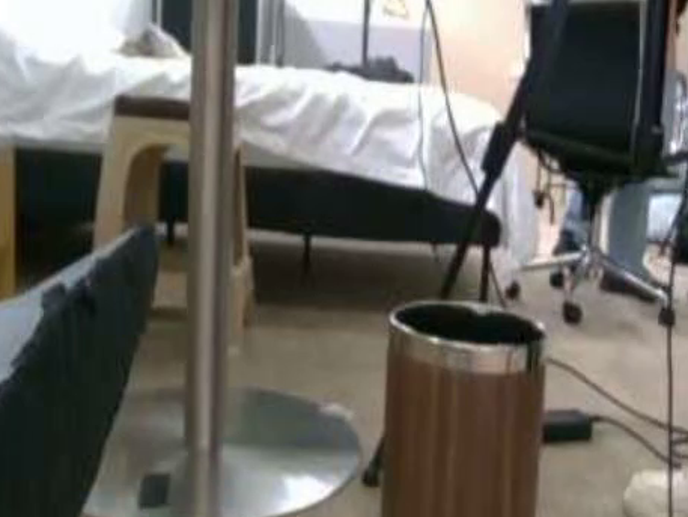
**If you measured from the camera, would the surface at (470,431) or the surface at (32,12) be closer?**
The surface at (470,431) is closer.

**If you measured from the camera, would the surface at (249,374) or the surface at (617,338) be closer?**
The surface at (249,374) is closer.

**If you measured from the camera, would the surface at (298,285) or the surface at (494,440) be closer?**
The surface at (494,440) is closer.

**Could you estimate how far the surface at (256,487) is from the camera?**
That's 1.16 metres.

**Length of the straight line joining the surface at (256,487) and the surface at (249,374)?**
Straight line: 0.57 metres.

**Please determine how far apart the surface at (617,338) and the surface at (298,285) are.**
Straight line: 1.08 metres.

